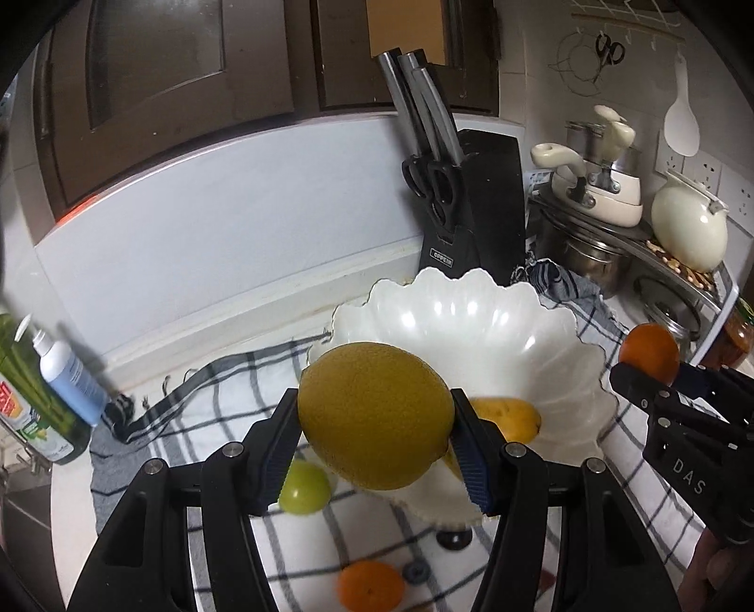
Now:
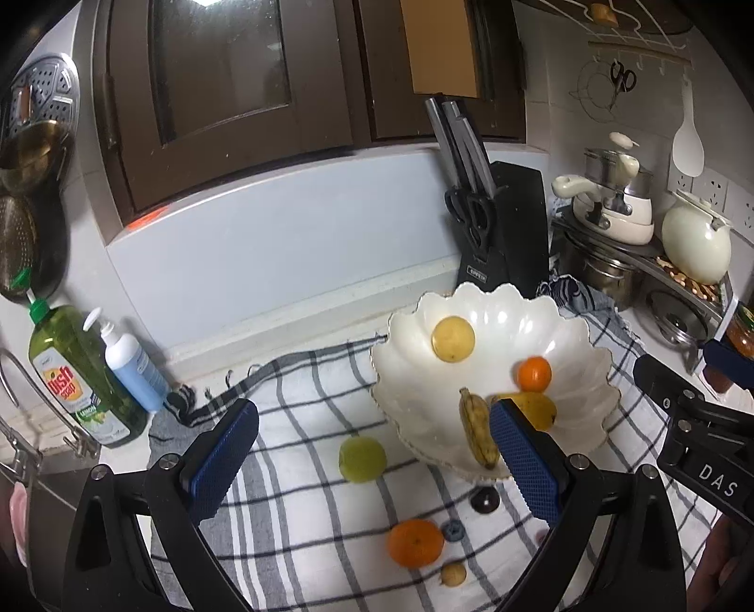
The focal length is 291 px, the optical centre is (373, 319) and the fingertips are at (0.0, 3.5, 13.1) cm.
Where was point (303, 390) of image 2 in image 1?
[240, 399]
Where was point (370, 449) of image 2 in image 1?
[311, 474]
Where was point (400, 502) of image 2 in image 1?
[352, 536]
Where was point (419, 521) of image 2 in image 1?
[373, 563]
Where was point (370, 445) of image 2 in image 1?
[310, 469]
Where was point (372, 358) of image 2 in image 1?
[311, 361]
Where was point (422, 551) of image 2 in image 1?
[376, 601]
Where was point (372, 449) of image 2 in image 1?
[313, 474]
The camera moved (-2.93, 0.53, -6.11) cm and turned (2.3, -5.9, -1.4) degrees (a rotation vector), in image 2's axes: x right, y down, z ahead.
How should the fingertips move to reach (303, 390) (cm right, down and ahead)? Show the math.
Same point in image 1: (240, 399)
Lens distortion: too large to triangulate
Depth by eye: about 37.0 cm
Right of the camera: about -9.4 cm
Down from the camera: about 9.4 cm
Offset = (right, down, depth) - fingertips = (-9.4, 9.4, 37.0) - (0.0, 3.5, 13.1) = (-9.4, 5.9, 23.9) cm
Is that point where the fingertips would close? no
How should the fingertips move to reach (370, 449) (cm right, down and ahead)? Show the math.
Same point in image 1: (311, 474)
Lens distortion: too large to triangulate
Depth by eye: about 25.3 cm
Right of the camera: about -0.3 cm
Down from the camera: about 12.2 cm
Offset = (right, down, depth) - fingertips = (-0.3, 12.2, 25.3) - (0.0, 3.5, 13.1) = (-0.3, 8.7, 12.2) cm
Is that point where the fingertips would close? no
